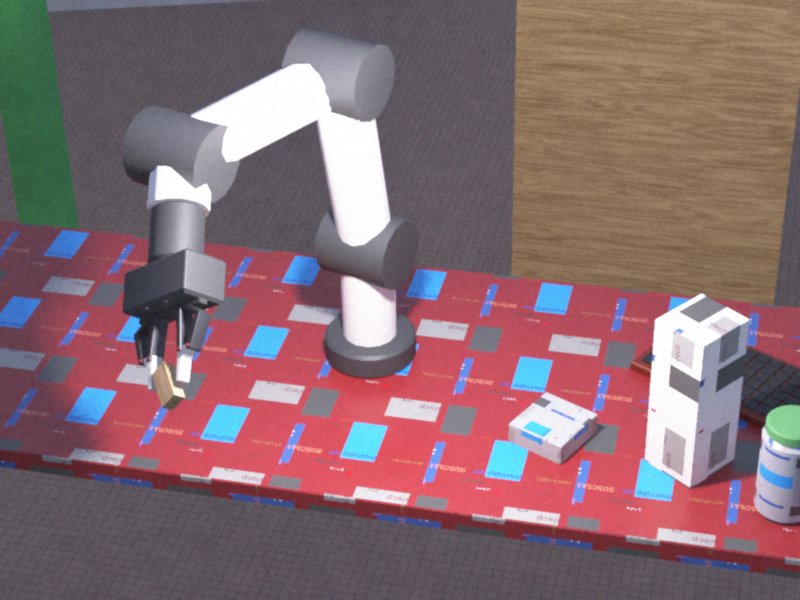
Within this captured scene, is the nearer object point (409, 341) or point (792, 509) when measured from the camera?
point (792, 509)

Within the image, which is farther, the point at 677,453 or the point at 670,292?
the point at 670,292

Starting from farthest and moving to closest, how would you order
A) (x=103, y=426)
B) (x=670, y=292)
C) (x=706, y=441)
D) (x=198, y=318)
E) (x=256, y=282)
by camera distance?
(x=670, y=292) → (x=256, y=282) → (x=103, y=426) → (x=706, y=441) → (x=198, y=318)

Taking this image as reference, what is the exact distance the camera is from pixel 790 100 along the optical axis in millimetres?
3471

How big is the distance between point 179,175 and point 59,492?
172.3cm

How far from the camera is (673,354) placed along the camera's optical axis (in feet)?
6.55

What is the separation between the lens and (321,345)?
7.641 feet

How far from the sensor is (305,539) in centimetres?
339.1

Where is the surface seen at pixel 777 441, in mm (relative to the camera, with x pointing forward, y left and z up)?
(1955, -425, -159)

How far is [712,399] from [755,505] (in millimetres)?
137

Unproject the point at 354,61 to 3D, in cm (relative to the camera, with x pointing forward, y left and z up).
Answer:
(197.8, 5.2, 27.2)

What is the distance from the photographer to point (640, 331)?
7.682 ft

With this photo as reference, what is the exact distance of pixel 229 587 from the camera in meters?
3.28

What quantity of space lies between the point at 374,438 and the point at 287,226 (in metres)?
2.25

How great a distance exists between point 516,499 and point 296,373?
37.7cm

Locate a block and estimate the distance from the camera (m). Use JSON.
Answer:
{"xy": [167, 386], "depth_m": 1.883}

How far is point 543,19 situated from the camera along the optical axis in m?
3.50

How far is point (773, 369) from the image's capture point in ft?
7.33
